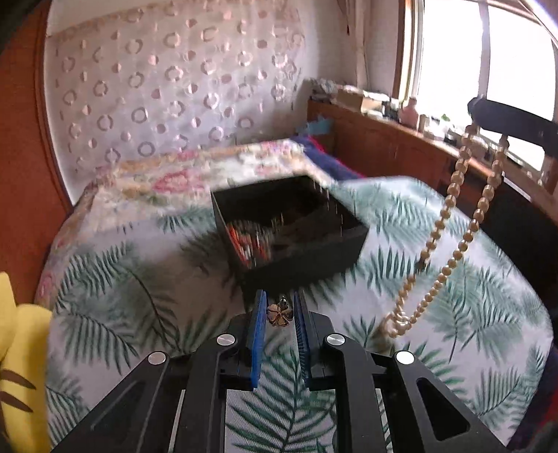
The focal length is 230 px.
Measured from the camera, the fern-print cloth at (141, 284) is 20.7 centimetres away.
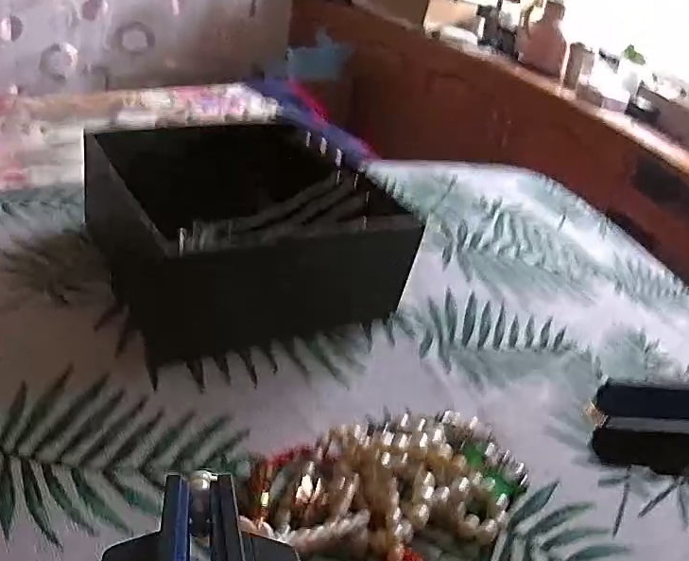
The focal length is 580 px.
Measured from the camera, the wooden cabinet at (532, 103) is 148.2 centimetres away.
